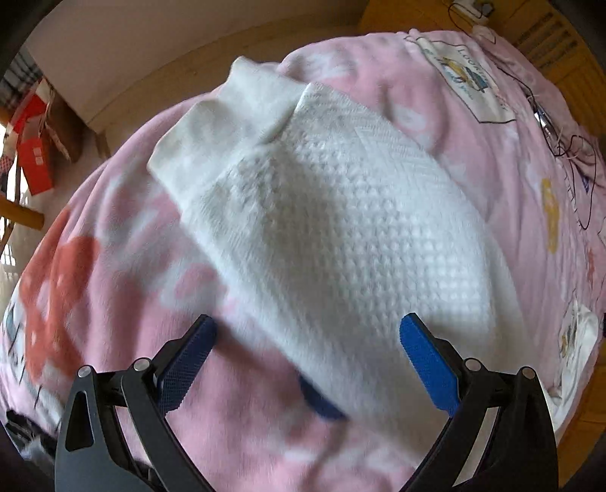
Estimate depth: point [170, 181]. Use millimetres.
120 mm
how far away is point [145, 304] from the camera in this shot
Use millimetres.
106 mm
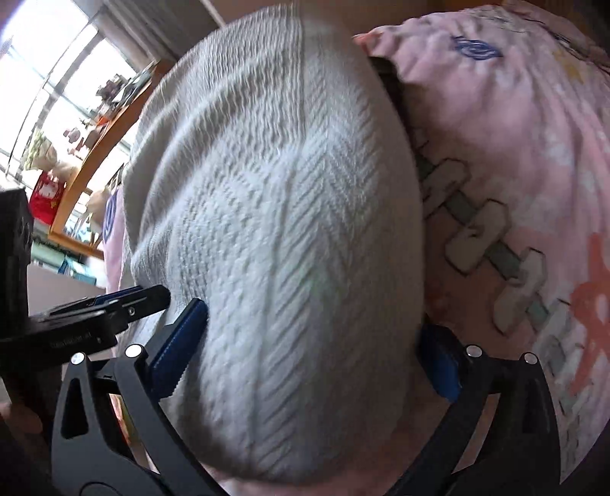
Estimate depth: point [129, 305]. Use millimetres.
120 mm
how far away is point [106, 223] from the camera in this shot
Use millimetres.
357 mm
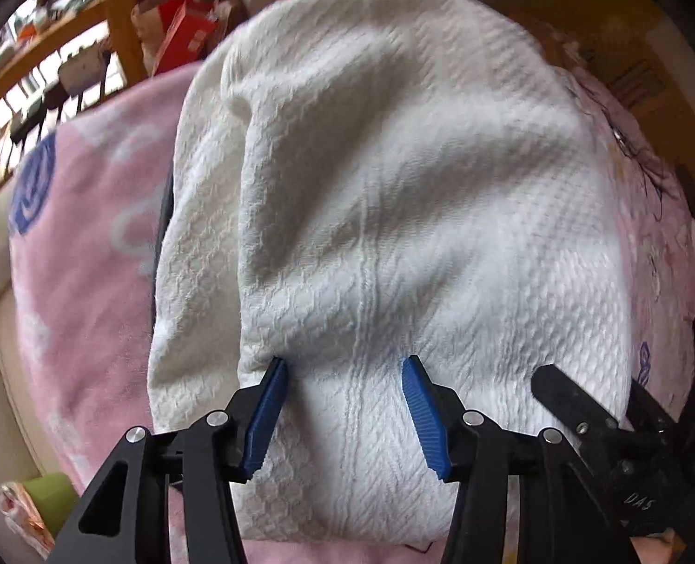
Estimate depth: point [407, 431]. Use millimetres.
108 mm
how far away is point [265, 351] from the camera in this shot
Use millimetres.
114 mm
